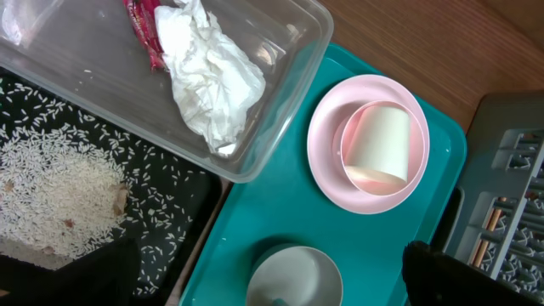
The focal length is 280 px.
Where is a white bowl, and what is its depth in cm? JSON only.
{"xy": [297, 277], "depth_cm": 36.9}
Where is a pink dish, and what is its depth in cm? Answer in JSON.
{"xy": [365, 88], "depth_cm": 37.8}
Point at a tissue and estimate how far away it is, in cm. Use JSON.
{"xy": [218, 80], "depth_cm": 29.7}
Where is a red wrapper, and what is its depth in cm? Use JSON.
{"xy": [138, 14], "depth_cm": 27.4}
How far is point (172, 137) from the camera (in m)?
0.320
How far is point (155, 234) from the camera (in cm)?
32.1
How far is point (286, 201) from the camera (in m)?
0.364
